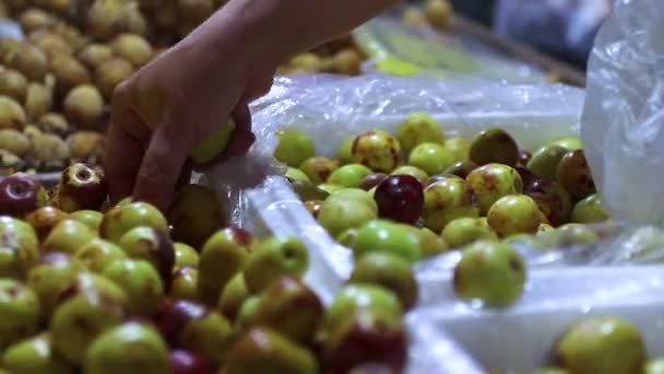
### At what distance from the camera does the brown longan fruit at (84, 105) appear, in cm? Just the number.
116.6

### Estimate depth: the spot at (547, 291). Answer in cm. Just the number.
65.4

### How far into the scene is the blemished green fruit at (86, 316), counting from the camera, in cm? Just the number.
60.5

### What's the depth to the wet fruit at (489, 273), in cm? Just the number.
63.1

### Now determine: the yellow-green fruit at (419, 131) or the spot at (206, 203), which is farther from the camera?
yellow-green fruit at (419, 131)

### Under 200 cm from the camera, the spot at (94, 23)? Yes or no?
Yes.

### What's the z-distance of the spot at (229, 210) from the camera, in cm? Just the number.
79.6

